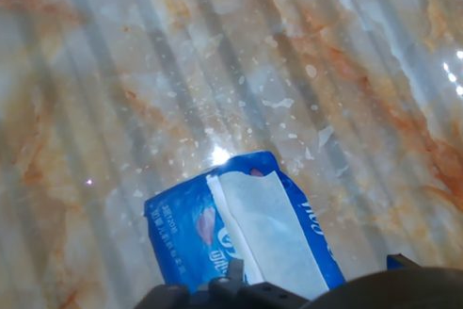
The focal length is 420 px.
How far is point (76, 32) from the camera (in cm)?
33.1
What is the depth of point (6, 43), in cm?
32.5
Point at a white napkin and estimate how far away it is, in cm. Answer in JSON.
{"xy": [257, 212], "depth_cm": 25.6}
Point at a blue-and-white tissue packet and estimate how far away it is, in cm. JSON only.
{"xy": [235, 214], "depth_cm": 25.3}
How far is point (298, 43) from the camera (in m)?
0.34
